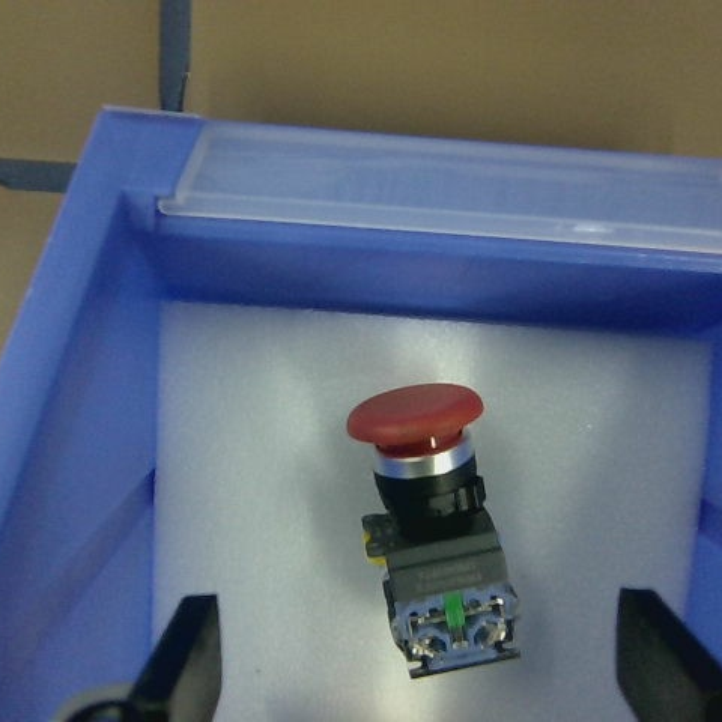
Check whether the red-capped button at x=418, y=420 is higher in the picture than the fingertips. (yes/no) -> Yes.
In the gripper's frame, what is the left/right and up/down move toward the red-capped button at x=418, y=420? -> Right: 3 millimetres, up: 38 millimetres.
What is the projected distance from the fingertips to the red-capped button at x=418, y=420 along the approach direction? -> 33 millimetres.
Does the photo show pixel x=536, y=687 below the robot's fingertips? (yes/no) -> Yes.
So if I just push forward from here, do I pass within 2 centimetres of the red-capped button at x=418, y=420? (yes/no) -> No.
